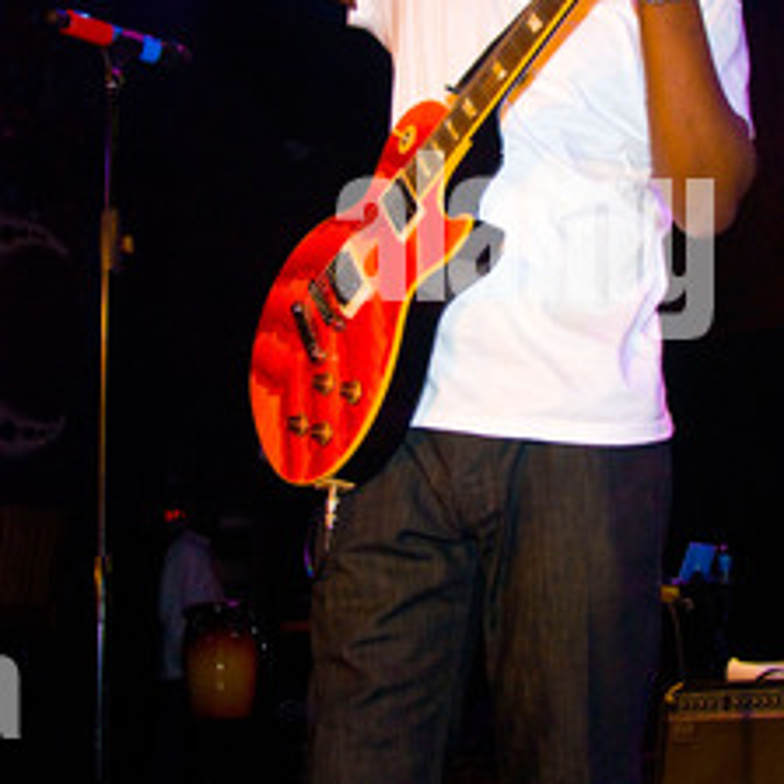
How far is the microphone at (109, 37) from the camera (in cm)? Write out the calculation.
Opposite edges: (48, 14), (184, 59)
Real span parallel to the image plane ≈ 33.3 cm
Span in the image = √((184 - 48)² + (59 - 14)²) = 143 px
Focal length ≈ 1510 px
Distance from the camera = focal length × real span / span in the image = 1510 × 33.3 / 143 = 351.6 cm
